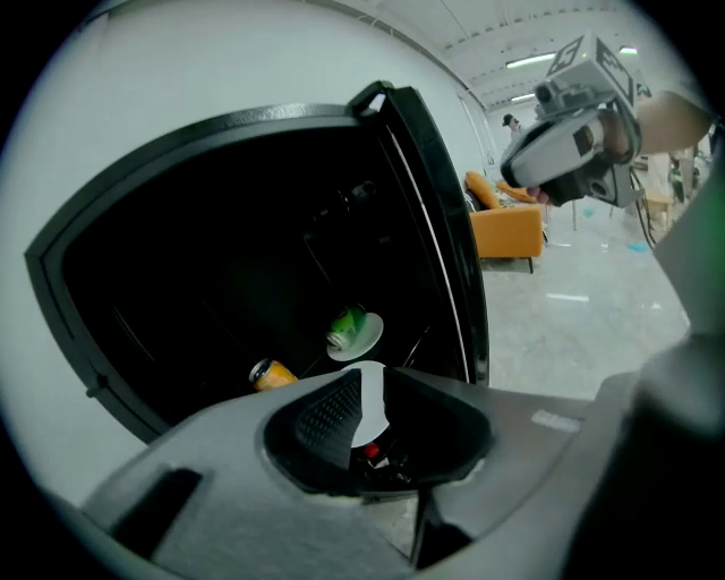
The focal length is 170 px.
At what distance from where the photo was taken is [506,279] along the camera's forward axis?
3.837 ft

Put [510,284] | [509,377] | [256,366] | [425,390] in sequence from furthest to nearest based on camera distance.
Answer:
1. [510,284]
2. [509,377]
3. [256,366]
4. [425,390]

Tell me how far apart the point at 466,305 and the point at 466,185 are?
5.980 ft

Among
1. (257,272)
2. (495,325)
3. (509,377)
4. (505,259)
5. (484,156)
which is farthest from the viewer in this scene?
(484,156)

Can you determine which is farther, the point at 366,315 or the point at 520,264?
the point at 520,264

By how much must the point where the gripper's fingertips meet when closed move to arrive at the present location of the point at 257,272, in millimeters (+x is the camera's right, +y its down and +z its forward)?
(-254, -87, 241)

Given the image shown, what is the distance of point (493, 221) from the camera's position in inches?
42.03

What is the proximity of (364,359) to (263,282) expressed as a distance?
0.932 ft

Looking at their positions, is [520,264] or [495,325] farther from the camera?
[520,264]

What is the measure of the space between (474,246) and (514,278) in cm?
140.0

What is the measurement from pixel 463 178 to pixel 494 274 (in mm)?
1035

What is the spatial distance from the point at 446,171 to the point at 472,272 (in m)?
0.151

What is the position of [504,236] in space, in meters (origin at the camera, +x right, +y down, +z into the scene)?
(1.056, -0.389, 1.064)

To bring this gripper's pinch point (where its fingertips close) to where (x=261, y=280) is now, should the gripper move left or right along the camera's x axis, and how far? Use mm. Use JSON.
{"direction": "left", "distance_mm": 248}

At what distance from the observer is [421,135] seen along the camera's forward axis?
0.159 m

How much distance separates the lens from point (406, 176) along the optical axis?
0.639 feet

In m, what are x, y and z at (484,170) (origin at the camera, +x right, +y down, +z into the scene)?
(1.610, -1.591, 1.780)

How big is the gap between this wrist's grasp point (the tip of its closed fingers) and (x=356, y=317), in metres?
0.288

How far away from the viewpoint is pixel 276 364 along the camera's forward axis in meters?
0.262

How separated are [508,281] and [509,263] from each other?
0.906 feet

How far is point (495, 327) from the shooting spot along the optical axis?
2.987 feet

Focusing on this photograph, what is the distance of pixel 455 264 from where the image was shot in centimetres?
23.3

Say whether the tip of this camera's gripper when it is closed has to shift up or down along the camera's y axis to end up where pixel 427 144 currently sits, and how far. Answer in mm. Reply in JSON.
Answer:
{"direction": "up", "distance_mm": 226}

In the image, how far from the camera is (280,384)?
0.793 feet

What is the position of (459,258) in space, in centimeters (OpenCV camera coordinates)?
(13.5, -4.1, 22.8)

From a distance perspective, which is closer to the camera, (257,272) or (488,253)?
(257,272)

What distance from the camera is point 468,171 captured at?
58.44 inches
